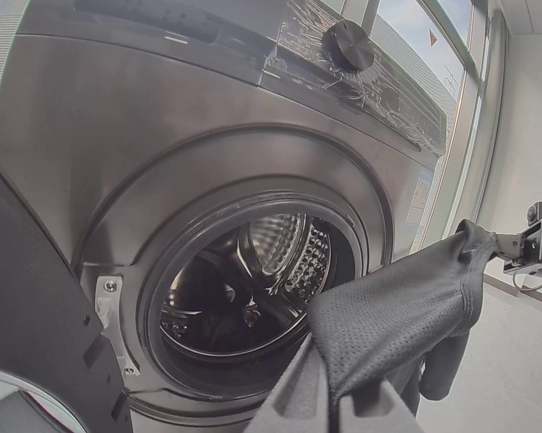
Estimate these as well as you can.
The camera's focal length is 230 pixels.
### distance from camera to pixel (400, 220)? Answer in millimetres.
348mm

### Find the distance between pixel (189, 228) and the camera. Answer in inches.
8in

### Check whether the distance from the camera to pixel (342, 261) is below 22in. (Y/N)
Y

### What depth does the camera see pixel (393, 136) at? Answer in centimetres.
27cm

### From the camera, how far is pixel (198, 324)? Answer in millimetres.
505mm

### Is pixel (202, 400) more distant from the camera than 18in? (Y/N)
N

